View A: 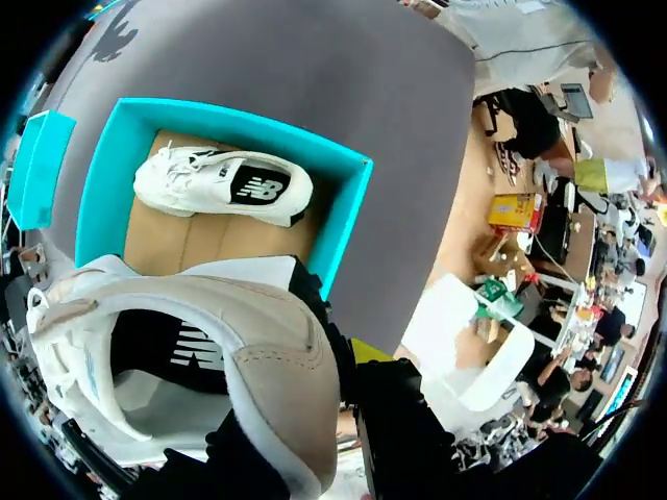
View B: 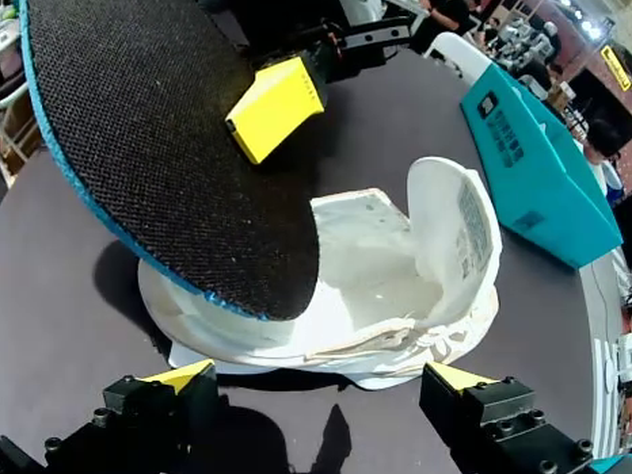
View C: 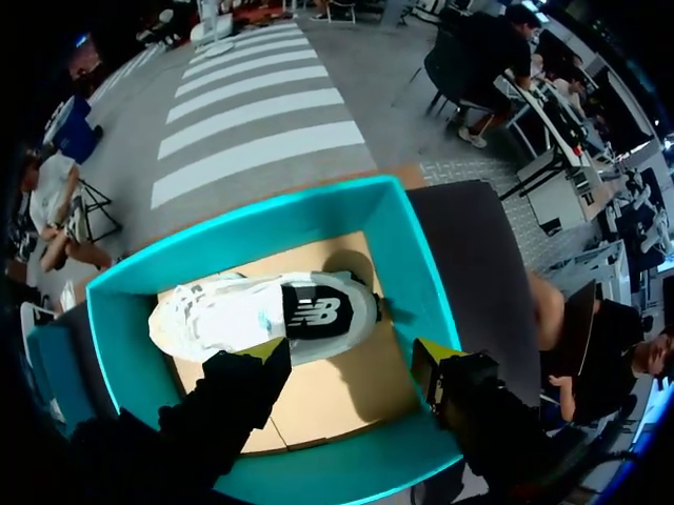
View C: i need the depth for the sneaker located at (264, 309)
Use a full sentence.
The sneaker located at (264, 309) sits 6.8 inches from the camera.

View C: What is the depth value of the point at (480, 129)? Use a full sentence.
Measured from the camera, the point at (480, 129) is 49.1 inches away.

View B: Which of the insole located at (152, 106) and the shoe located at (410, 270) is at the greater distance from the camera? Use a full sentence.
Of the insole located at (152, 106) and the shoe located at (410, 270), the one farther from the camera is the shoe.

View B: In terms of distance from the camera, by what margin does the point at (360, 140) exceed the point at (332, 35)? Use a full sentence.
Subtracting the depth of the point at (332, 35) from that of the point at (360, 140) gives 9.0 inches.

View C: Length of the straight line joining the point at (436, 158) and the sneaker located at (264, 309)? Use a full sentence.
The point at (436, 158) and the sneaker located at (264, 309) are 60.3 inches apart.

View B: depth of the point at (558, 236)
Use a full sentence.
The point at (558, 236) appears at a camera distance of 14.0 inches.

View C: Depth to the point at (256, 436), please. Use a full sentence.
The camera depth at the point at (256, 436) is 8.9 inches.

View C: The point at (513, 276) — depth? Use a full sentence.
Looking through the camera, the point at (513, 276) is about 13.9 inches away.

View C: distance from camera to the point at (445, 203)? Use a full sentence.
The range from the camera to the point at (445, 203) is 14.2 inches.

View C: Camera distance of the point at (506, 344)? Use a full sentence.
Relative to the camera, the point at (506, 344) sits at a depth of 12.6 inches.

